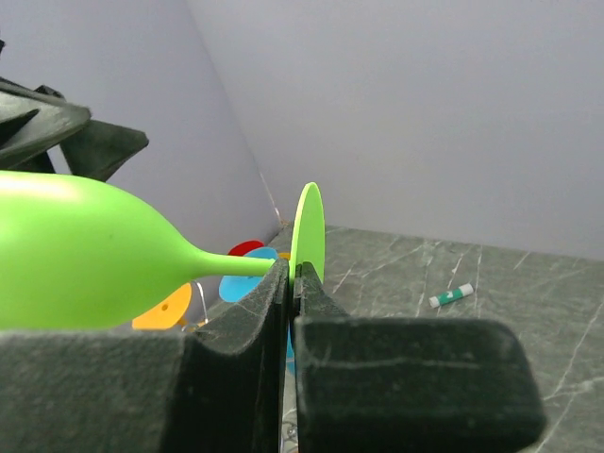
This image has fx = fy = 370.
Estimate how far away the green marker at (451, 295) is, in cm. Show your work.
Physical span ≈ 8.6 cm
Endpoints: (429, 304), (472, 288)
Apparent span = √((472 - 429)² + (304 - 288)²) = 46 px
Depth = focal length × physical span / apparent span = 370 × 8.6 / 46 = 69.2 cm
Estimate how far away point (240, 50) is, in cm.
82.1
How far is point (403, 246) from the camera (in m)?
0.873
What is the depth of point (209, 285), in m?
0.944
